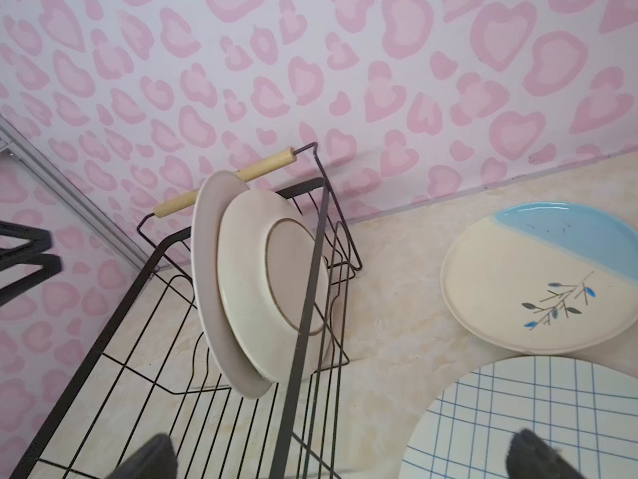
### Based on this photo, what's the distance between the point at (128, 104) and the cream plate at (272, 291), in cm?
The point at (128, 104) and the cream plate at (272, 291) sit about 50.3 centimeters from each other.

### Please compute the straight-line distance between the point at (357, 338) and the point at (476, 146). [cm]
The point at (357, 338) and the point at (476, 146) are 33.1 centimeters apart.

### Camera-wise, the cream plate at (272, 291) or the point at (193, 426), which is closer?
Checking the cream plate at (272, 291) against the point at (193, 426), the one with less depth is the cream plate at (272, 291).

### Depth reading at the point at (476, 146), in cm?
The camera sees the point at (476, 146) at a depth of 51.7 centimeters.

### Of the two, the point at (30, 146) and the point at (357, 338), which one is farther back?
In this photo, of the point at (30, 146) and the point at (357, 338), the more distant one is the point at (30, 146).

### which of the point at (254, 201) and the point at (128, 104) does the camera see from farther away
Depth comparison of the point at (254, 201) and the point at (128, 104): the farther is the point at (128, 104).

